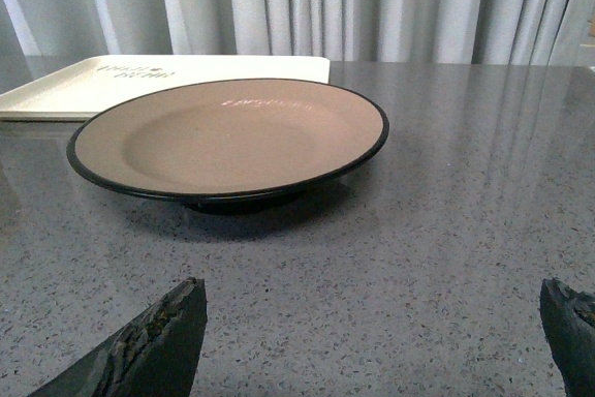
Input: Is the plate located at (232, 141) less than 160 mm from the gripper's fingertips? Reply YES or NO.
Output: NO
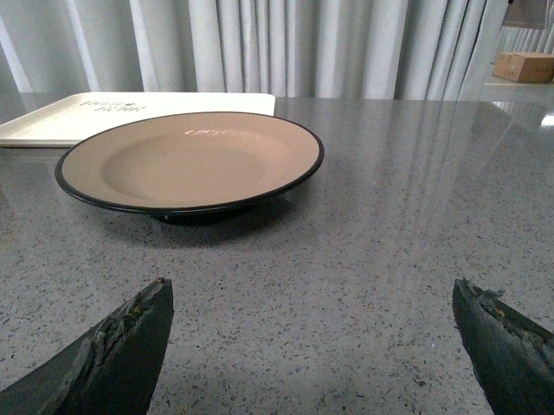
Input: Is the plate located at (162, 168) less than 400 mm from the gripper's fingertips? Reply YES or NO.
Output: YES
